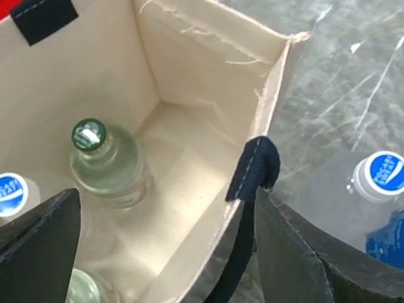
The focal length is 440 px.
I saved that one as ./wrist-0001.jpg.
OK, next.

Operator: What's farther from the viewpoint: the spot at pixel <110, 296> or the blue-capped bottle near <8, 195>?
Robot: the spot at pixel <110, 296>
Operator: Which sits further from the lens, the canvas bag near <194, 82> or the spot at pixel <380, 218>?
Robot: the canvas bag near <194, 82>
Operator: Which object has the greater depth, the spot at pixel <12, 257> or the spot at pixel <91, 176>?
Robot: the spot at pixel <91, 176>
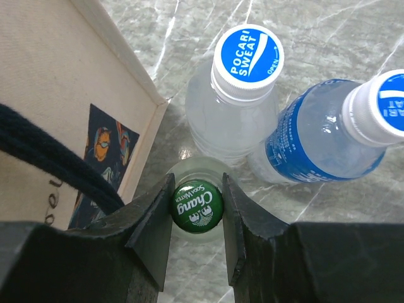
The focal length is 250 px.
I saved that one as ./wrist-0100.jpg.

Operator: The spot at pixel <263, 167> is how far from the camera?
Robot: 243 millimetres
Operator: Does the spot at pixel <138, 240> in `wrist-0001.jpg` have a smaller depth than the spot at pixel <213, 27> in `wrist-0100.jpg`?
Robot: no
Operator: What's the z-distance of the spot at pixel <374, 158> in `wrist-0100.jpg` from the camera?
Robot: 134 millimetres
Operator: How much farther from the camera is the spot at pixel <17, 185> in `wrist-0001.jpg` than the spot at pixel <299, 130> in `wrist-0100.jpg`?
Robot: 134 millimetres
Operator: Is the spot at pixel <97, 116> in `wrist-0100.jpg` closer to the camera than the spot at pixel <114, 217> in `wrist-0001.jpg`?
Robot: yes
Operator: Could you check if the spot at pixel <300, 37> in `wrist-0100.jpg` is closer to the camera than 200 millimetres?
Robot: no
